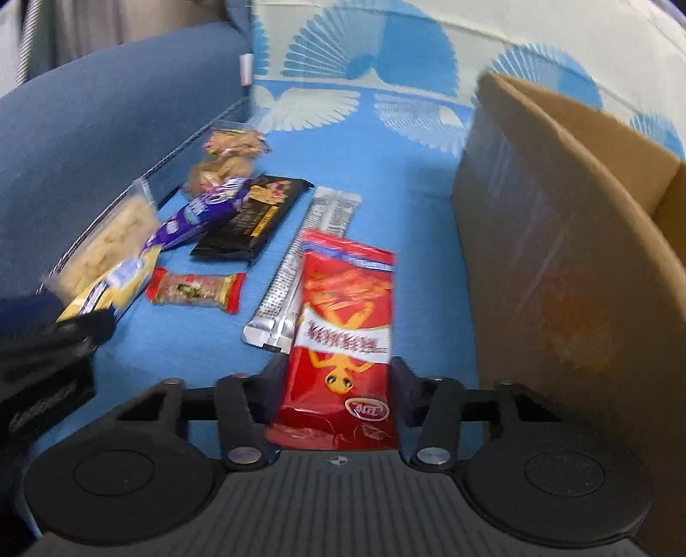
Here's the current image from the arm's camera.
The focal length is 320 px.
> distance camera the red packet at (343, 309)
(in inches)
About 7.0 in
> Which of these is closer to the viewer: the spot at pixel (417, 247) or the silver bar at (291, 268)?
The silver bar at (291, 268)
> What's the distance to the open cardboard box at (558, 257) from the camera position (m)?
About 0.106 m
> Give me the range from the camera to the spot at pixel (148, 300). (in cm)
About 19.6 cm
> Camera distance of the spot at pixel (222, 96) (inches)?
About 13.9 in
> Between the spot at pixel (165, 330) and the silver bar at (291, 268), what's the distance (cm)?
About 9.2 cm
